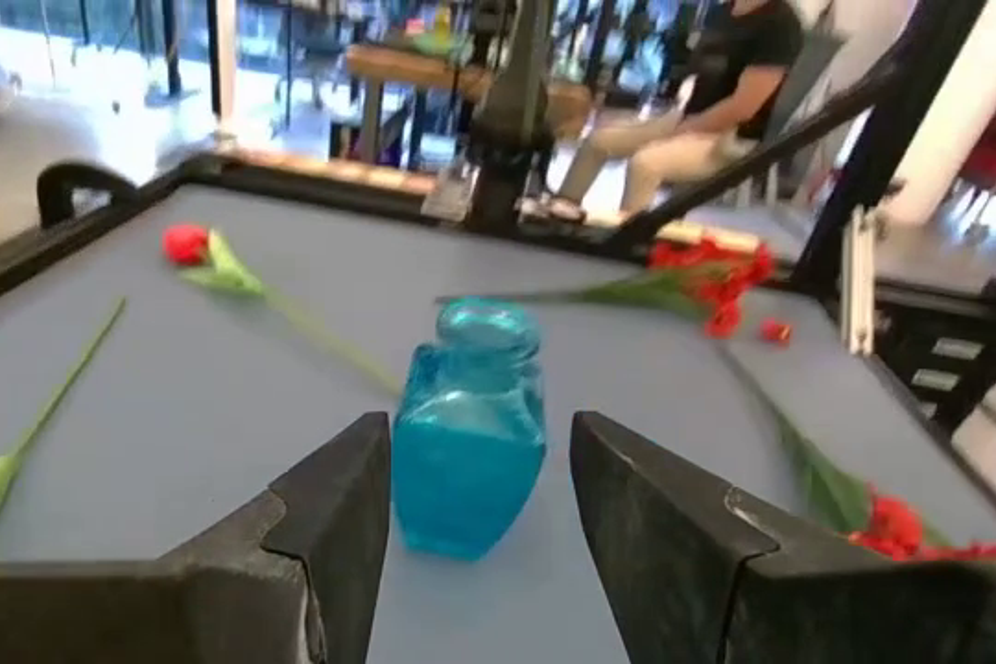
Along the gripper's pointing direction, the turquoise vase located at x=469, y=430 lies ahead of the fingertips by 0.128 m.
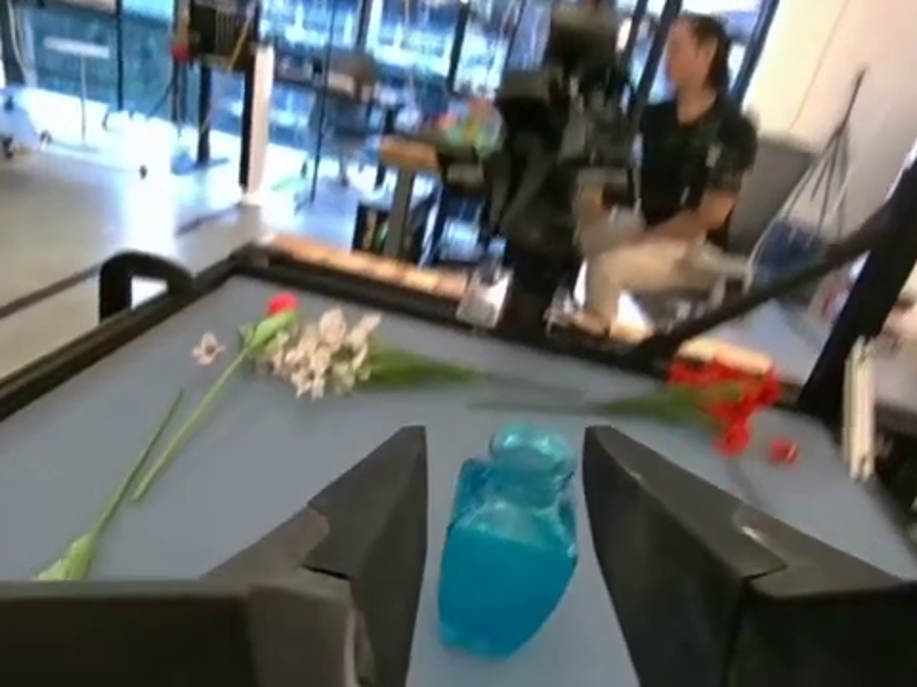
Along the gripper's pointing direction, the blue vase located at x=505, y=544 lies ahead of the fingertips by 0.159 m.
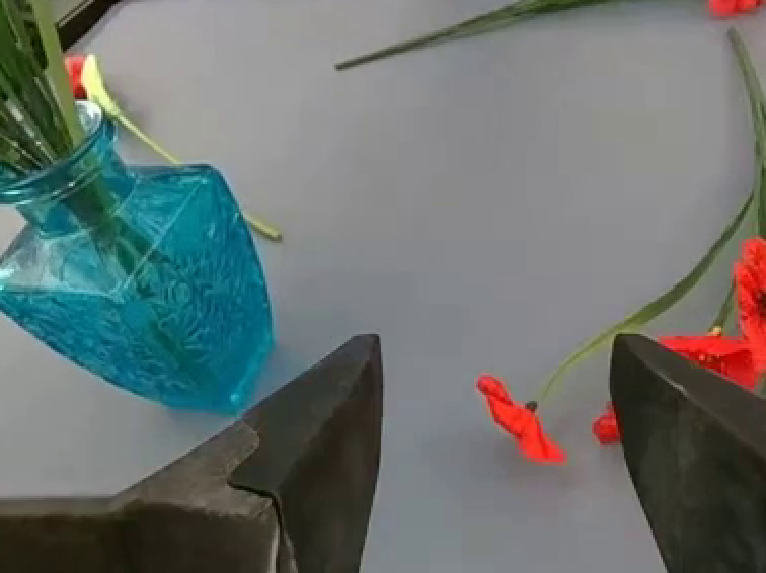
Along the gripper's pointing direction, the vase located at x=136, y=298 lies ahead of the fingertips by 0.095 m.
